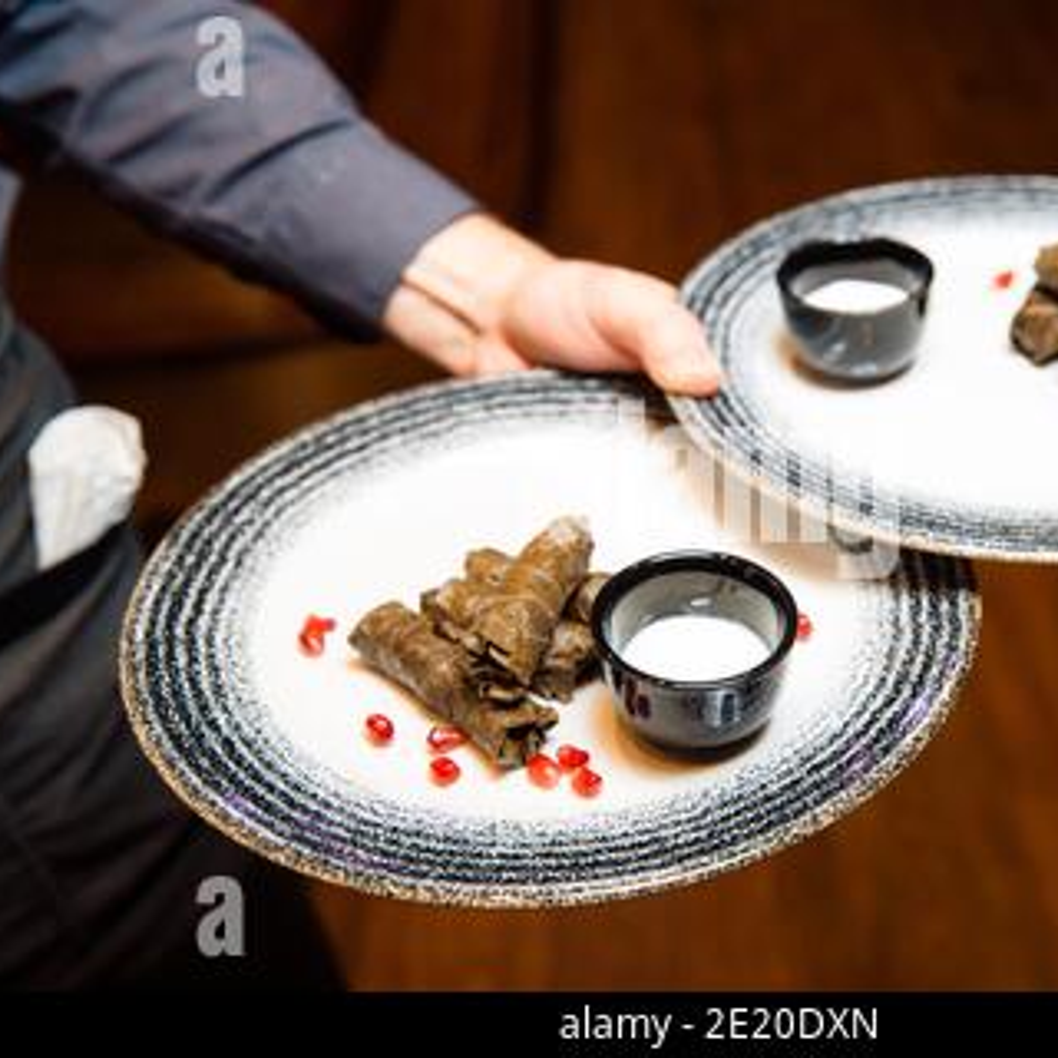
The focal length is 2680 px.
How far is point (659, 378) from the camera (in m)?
0.967
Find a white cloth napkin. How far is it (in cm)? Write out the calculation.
Pixel: (84, 477)
Endpoints: (44, 567), (114, 408)
Size in the image = sqrt((114 - 44)^2 + (567 - 408)^2) = 174 px
True size: about 6.4 cm
Depth = focal length * true size / size in the image = 2680 * 6.4 / 174 = 98.6 cm
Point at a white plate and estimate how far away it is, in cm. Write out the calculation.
Pixel: (414, 540)
Endpoints: (130, 633), (963, 672)
Size in the image = sqrt((963 - 130)^2 + (672 - 633)^2) = 834 px
True size: about 27.7 cm
Depth = focal length * true size / size in the image = 2680 * 27.7 / 834 = 89.0 cm
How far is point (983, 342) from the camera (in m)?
1.028
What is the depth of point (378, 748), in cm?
87.6
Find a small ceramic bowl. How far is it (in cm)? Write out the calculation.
Pixel: (695, 600)
Endpoints: (689, 748), (699, 553)
Size in the image = sqrt((699 - 689)^2 + (748 - 553)^2) = 195 px
True size: about 6.5 cm
Depth = focal length * true size / size in the image = 2680 * 6.5 / 195 = 89.3 cm
